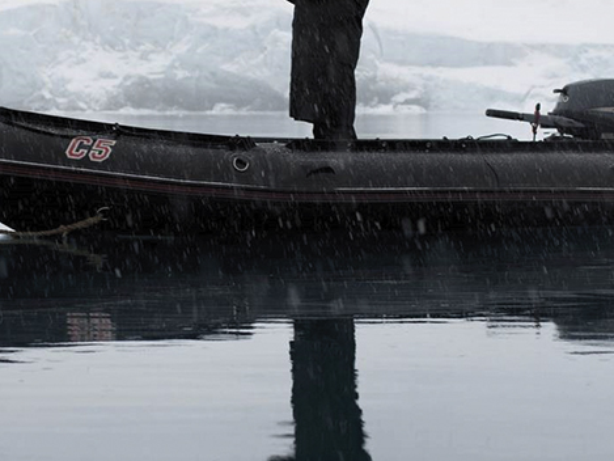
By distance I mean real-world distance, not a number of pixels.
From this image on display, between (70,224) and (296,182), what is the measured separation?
177 cm

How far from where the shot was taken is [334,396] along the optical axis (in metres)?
6.65

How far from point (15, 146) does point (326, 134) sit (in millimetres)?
2390

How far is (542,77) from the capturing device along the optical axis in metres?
69.6

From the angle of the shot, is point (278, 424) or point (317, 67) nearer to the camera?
point (278, 424)

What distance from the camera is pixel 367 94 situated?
66.4 metres

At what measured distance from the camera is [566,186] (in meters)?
13.8

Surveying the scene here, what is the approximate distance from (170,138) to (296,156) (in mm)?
971

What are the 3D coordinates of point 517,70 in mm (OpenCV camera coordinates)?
(8921, -6780, 70390)

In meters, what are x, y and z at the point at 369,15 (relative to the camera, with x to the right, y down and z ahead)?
(2.76, -9.47, 73.11)

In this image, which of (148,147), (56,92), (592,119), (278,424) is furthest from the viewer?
(56,92)

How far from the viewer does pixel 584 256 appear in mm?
12725

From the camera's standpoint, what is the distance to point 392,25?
72.4 m

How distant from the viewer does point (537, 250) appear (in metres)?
13.1

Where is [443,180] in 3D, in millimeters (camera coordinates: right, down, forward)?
(1066, -394, 13069)

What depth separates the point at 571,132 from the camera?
14892mm

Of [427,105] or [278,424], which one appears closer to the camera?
[278,424]

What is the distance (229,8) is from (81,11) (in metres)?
6.07

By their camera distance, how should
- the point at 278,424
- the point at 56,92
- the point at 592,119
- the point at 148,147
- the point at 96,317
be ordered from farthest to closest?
the point at 56,92 → the point at 592,119 → the point at 148,147 → the point at 96,317 → the point at 278,424

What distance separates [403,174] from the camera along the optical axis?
12.9 metres

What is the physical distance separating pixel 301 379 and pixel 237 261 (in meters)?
5.13

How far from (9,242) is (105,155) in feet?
6.86
